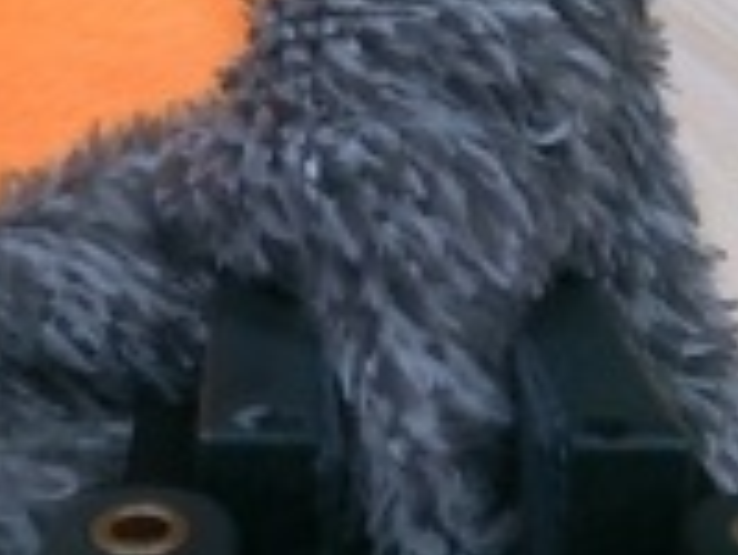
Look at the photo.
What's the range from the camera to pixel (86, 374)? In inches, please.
~3.6 inches

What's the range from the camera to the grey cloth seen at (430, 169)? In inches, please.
~3.4 inches

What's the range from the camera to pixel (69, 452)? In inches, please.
~3.5 inches

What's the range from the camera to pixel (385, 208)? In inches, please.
~3.3 inches

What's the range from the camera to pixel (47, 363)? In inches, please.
~3.6 inches

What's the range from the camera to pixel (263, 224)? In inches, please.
~3.4 inches

